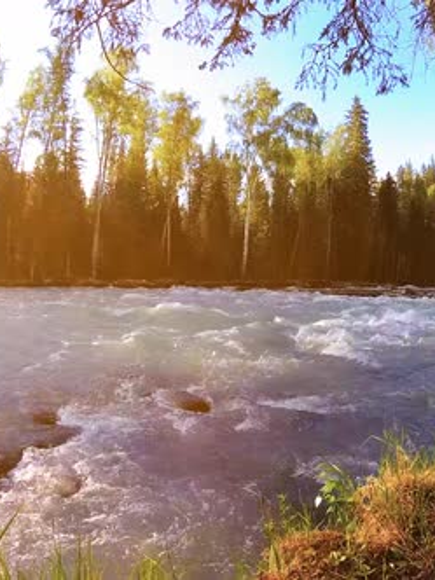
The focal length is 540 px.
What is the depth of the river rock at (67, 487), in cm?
472.3
